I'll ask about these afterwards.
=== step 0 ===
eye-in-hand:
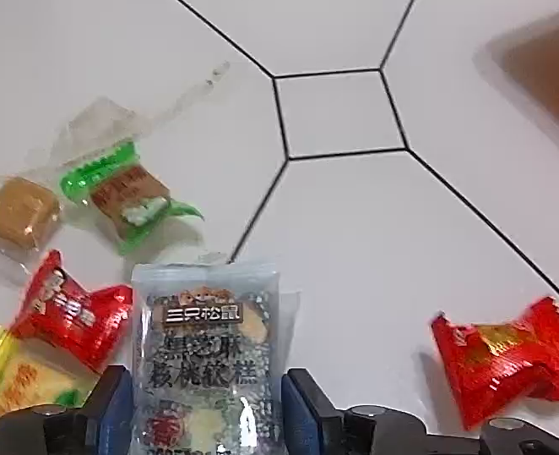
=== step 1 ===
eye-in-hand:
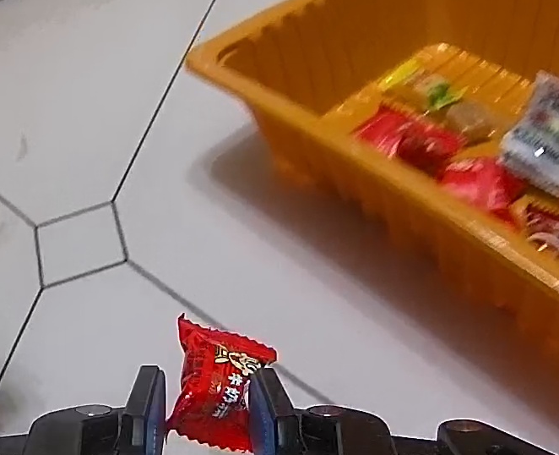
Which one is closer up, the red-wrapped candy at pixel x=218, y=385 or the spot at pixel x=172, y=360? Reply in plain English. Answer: In this photo, of the red-wrapped candy at pixel x=218, y=385 and the spot at pixel x=172, y=360, the one closer to the camera is the red-wrapped candy at pixel x=218, y=385.
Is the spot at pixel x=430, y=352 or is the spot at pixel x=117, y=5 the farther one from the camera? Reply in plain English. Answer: Of the spot at pixel x=430, y=352 and the spot at pixel x=117, y=5, the more remote from the camera is the spot at pixel x=117, y=5.
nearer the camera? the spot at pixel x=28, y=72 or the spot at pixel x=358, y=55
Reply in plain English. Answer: Between the spot at pixel x=358, y=55 and the spot at pixel x=28, y=72, the nearer to the camera turns out to be the spot at pixel x=358, y=55.
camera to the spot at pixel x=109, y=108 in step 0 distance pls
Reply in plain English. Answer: Relative to the camera, the spot at pixel x=109, y=108 in step 0 sits at a depth of 0.247 metres.
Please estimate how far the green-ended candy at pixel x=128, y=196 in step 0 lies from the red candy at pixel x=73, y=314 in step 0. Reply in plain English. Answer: The Euclidean distance from the green-ended candy at pixel x=128, y=196 in step 0 to the red candy at pixel x=73, y=314 in step 0 measures 0.045 metres.
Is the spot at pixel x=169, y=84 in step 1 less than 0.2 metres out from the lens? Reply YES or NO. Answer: NO
